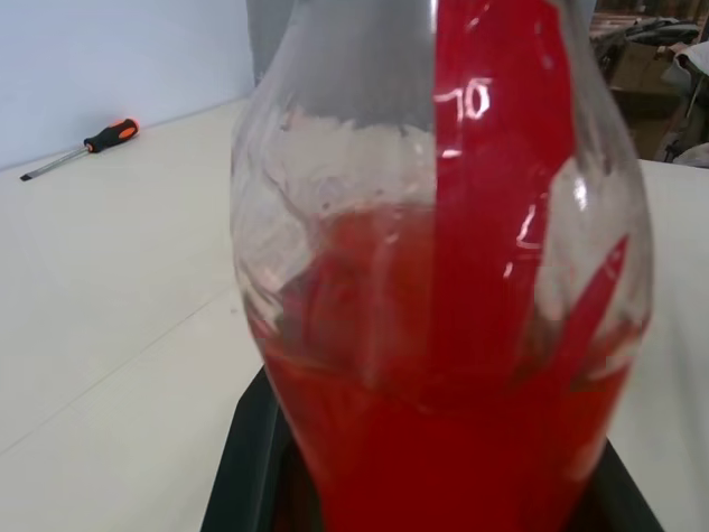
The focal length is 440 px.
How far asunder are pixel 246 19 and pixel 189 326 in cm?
73.4

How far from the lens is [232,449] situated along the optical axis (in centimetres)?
6.4

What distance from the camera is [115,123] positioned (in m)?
0.657

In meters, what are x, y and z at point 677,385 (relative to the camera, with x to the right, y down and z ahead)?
(0.184, 0.069, 0.249)

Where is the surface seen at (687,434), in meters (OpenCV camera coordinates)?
(0.171, 0.086, 0.224)

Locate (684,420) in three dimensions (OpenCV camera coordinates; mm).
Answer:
(174, 82, 230)

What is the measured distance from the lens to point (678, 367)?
260mm

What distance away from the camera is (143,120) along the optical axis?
27.27 inches

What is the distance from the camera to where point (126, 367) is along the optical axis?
26.9cm

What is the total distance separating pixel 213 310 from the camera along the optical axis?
1.029ft

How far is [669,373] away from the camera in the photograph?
10.08 inches

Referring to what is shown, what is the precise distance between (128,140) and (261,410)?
27.57 inches

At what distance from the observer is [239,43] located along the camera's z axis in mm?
825

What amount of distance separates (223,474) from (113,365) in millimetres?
248

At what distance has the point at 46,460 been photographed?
218mm
